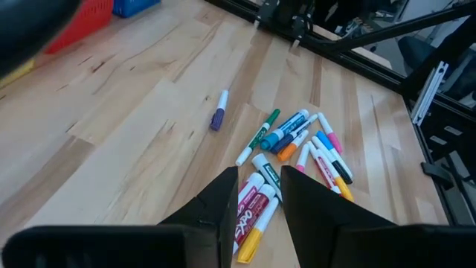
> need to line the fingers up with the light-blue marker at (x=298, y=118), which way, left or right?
Right
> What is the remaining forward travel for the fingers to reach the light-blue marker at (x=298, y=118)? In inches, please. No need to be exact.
About 11 inches
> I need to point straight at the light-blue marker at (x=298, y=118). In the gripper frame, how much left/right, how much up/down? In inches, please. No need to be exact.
Right 3 inches, down 2 inches
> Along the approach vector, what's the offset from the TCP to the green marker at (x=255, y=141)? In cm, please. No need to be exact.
About 22 centimetres
